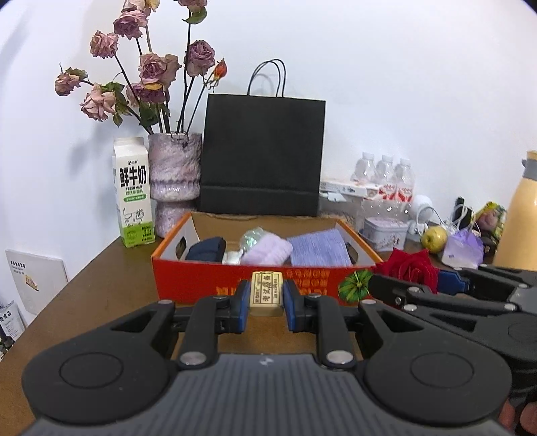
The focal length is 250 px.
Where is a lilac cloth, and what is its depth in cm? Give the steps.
Pixel: (321, 249)
Edge pixels: (291, 255), (345, 247)
Size in pixels = √((345 − 291)² + (255 − 247)²) = 55 px
True size ≈ 9.2 cm
Depth = focal length × true size / size in pixels = 250 × 9.2 / 55 = 41.8 cm
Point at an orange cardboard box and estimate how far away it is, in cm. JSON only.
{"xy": [181, 280], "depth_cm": 31.5}
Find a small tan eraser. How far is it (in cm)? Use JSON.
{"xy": [265, 288], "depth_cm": 13.3}
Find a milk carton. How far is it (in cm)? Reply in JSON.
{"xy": [131, 159], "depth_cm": 44.3}
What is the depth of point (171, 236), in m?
0.39
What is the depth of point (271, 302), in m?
0.12
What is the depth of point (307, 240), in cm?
44.2
